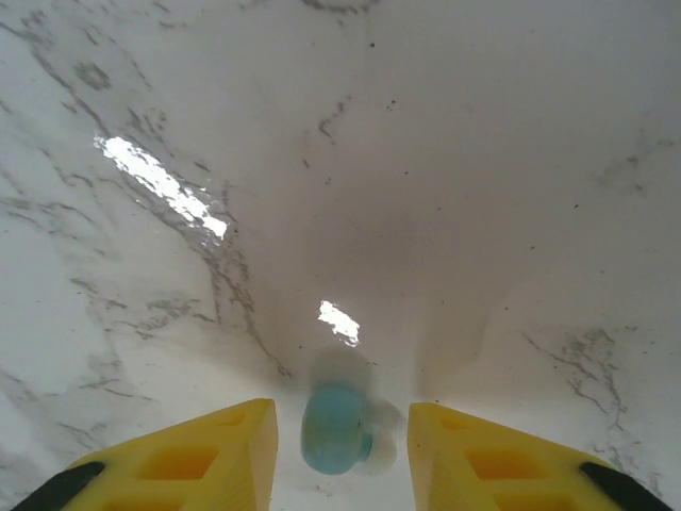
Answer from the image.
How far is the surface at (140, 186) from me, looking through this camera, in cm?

Its depth is about 8.0 cm.

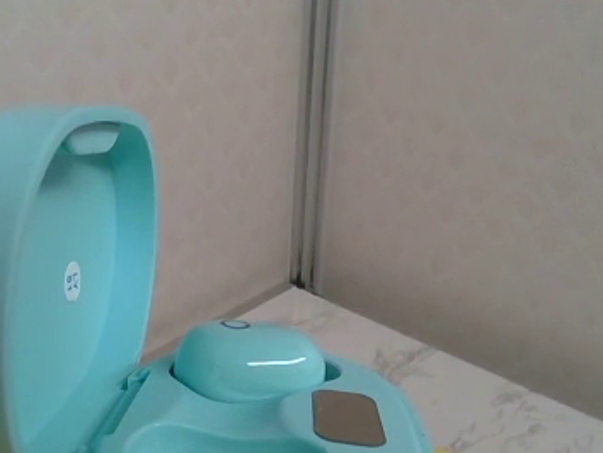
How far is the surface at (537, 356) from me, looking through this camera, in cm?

Its depth is about 85.4 cm.

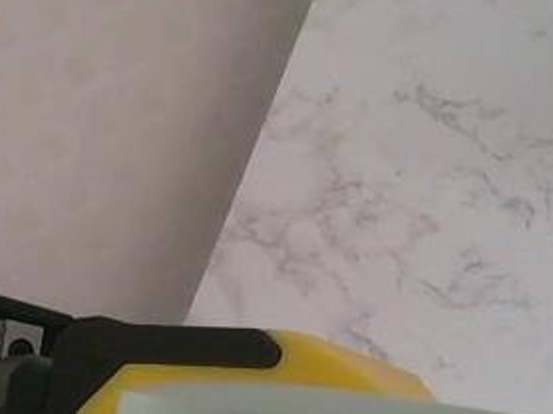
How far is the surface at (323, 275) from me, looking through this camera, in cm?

Its depth is about 58.5 cm.

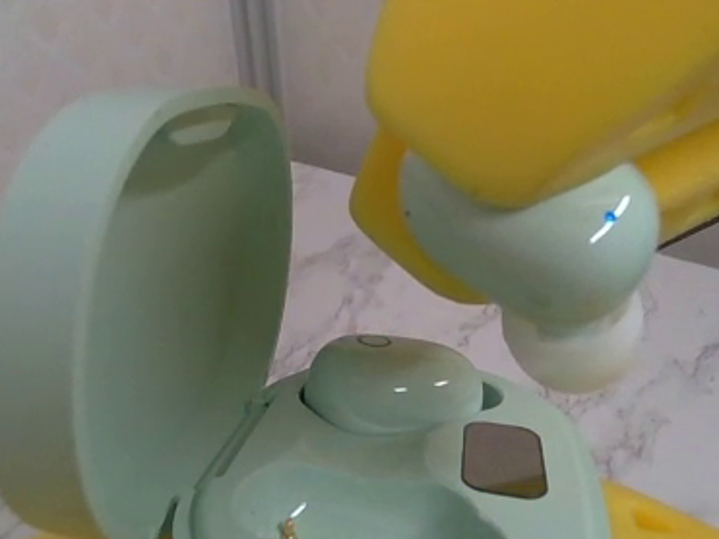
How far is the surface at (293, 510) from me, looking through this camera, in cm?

Its depth is about 7.0 cm.

